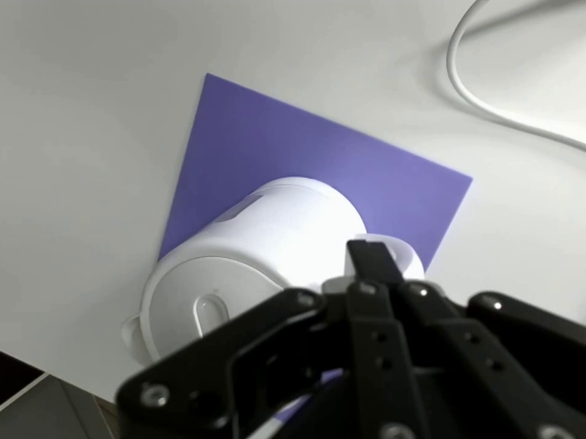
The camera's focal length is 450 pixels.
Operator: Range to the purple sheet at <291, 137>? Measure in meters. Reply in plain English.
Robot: The camera sees the purple sheet at <291, 137> at a depth of 0.418 m.
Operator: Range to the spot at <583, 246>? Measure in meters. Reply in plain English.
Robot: The camera sees the spot at <583, 246> at a depth of 0.373 m.
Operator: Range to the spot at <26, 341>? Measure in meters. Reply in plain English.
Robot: The camera sees the spot at <26, 341> at a depth of 0.597 m.
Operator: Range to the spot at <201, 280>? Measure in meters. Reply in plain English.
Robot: The camera sees the spot at <201, 280> at a depth of 0.268 m.
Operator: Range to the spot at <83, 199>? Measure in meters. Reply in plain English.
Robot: The camera sees the spot at <83, 199> at a depth of 0.507 m.
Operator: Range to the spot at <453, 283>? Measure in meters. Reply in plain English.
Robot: The camera sees the spot at <453, 283> at a depth of 0.412 m.
